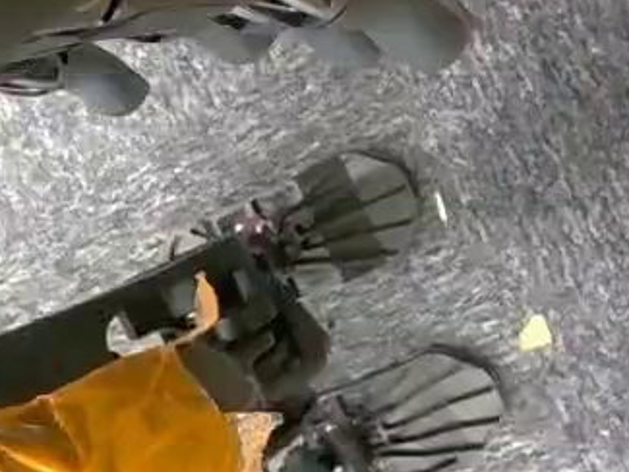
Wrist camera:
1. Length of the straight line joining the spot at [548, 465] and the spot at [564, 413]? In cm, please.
Roughly 5.6cm in a straight line.
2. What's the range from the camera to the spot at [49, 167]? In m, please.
Somewhere near 0.868m.
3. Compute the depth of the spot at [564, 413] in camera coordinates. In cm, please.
About 76.1cm from the camera.
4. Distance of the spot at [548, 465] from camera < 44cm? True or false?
false
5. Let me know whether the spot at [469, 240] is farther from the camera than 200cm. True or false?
false
